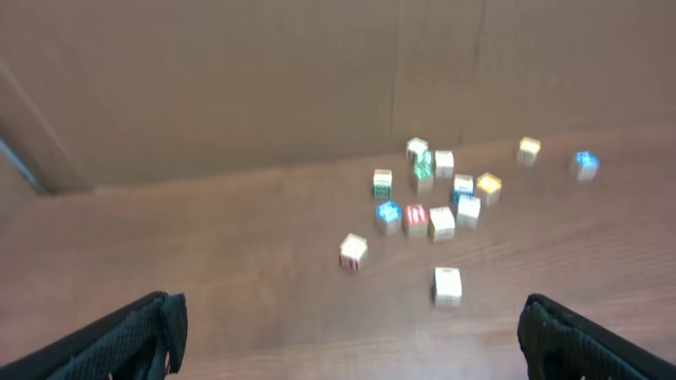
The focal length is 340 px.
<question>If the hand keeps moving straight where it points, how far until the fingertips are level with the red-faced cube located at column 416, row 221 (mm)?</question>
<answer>376 mm forward.</answer>
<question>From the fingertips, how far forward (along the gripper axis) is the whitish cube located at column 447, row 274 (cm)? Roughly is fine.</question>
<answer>Approx. 28 cm.</answer>
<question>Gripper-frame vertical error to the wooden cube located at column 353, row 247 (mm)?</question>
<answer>Move 213 mm down.</answer>
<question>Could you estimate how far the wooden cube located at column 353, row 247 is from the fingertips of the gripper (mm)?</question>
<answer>About 393 mm straight-line.</answer>
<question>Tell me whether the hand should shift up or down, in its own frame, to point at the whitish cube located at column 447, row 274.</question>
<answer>Shift down.</answer>
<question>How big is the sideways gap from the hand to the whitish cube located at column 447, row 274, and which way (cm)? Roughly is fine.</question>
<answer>14 cm right or so.</answer>
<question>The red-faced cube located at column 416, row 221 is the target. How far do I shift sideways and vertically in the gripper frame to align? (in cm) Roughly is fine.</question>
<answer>Move 12 cm right and 20 cm down.</answer>
